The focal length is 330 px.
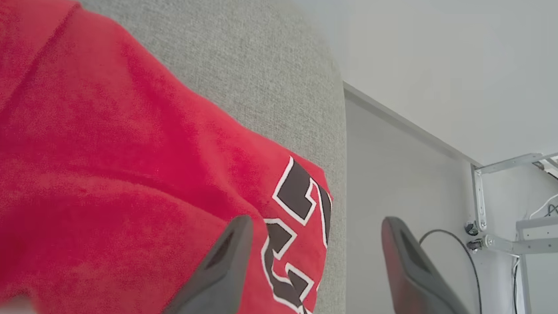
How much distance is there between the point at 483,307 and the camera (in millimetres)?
592

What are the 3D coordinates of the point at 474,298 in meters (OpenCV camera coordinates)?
(0.374, 0.272, 0.589)

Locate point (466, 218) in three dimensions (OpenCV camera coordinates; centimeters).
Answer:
(39.1, 12.9, 65.1)

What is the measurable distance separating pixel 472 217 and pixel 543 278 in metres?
0.171

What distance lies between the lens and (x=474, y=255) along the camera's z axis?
2.039 feet

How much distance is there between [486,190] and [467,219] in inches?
3.69

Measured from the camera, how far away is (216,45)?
0.236 meters

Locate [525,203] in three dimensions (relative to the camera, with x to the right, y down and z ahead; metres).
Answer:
(0.619, 0.116, 0.768)

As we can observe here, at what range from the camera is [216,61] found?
231 mm

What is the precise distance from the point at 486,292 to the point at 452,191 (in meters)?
0.211

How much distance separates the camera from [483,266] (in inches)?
24.65

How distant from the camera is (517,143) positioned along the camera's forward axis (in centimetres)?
63.3

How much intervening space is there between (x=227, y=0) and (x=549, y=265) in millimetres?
728

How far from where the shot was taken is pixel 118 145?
5.69 inches

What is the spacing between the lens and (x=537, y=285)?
58.6 cm

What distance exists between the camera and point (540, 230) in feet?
2.000
